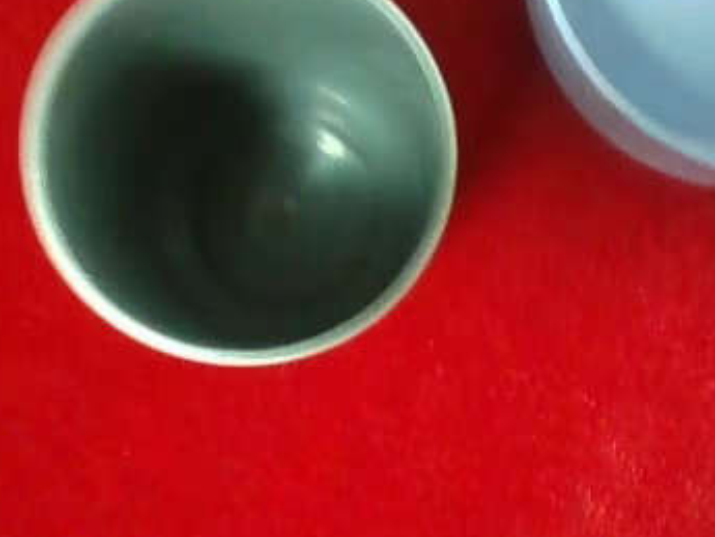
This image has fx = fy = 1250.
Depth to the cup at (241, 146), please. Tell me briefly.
The depth is 29.7 cm.
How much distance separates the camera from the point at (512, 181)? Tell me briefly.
30.4 cm or so.
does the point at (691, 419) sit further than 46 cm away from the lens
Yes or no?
No.
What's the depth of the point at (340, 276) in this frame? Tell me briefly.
It's roughly 29.5 cm from the lens.
